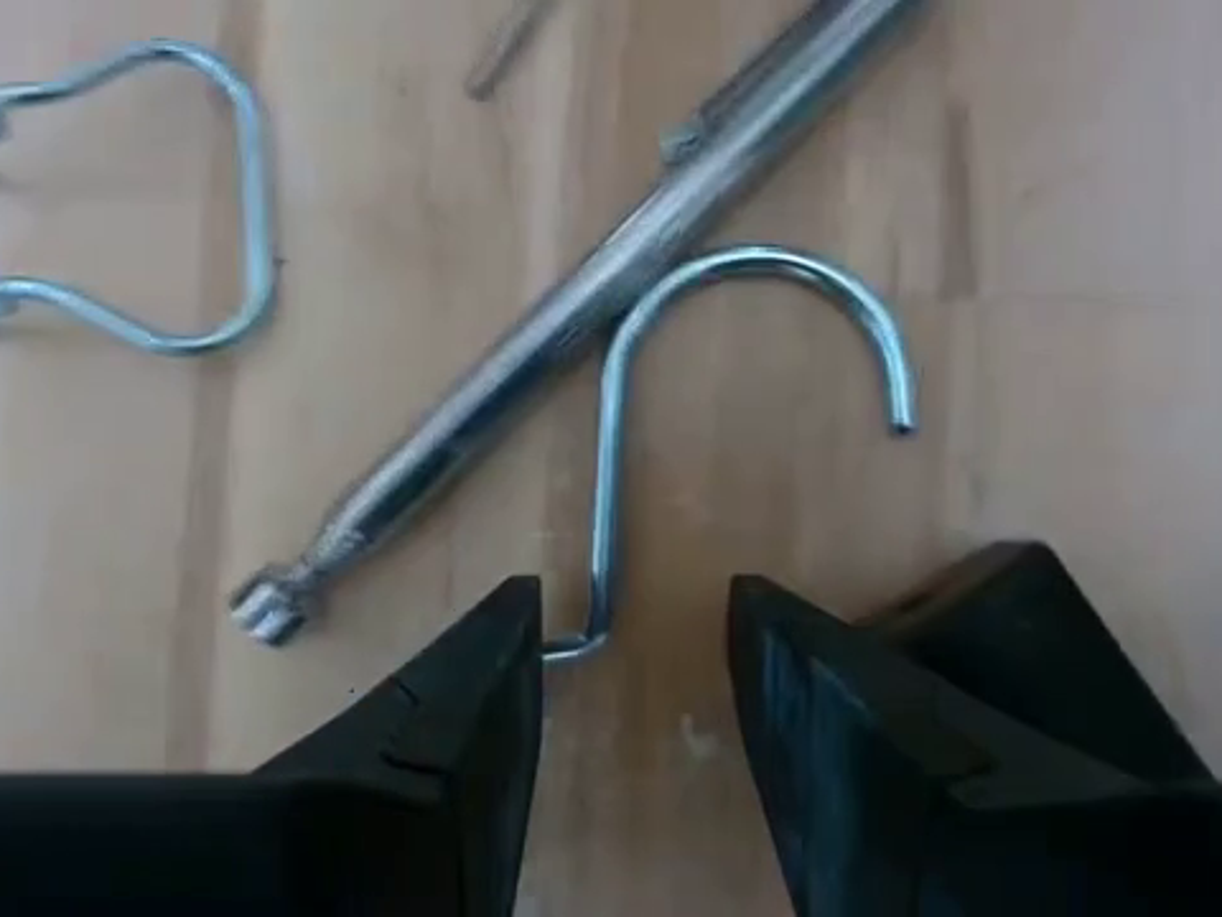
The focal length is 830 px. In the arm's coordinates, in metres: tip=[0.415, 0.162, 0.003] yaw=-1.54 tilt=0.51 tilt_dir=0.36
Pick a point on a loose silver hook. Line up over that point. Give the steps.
Loose silver hook: at (619, 436)
Going straight down, the gripper lands at: (645, 602)
Offset right in the picture ≈ -0.002 m
Offset up in the picture ≈ 0.022 m
Picture right, in the arm's axes = (cos(yaw), sin(yaw)) = (cos(-1.54), sin(-1.54)) = (0.031, -1.000)
Picture up, in the arm's axes = (-sin(yaw), cos(yaw)) = (1.000, 0.031)
Move = offset right × picture right + offset up × picture up = -0.002 × (0.031, -1.000) + 0.022 × (1.000, 0.031) = (0.022, 0.003) m
Target = tip + move = (0.415, 0.162) + (0.022, 0.003) = (0.437, 0.165) m
Length of the move = √(0.022² + 0.003²) = 0.022 m
Lined up to begin with (within 0.02 m)? 0.022 ≥ 0.02, so no
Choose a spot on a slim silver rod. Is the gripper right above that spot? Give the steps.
Slim silver rod: at (584, 304)
Going straight down, the gripper lands at: (645, 602)
Offset right in the picture ≈ -0.007 m
Offset up in the picture ≈ 0.040 m
Picture right, in the arm's axes = (cos(yaw), sin(yaw)) = (cos(-1.54), sin(-1.54)) = (0.031, -1.000)
Picture up, in the arm's axes = (-sin(yaw), cos(yaw)) = (1.000, 0.031)
Move = offset right × picture right + offset up × picture up = -0.007 × (0.031, -1.000) + 0.040 × (1.000, 0.031) = (0.040, 0.008) m
Target = tip + move = (0.415, 0.162) + (0.040, 0.008) = (0.455, 0.170) m
Length of the move = √(0.040² + 0.008²) = 0.041 m
Lined up (within 0.02 m)? 0.041 ≥ 0.02, so no
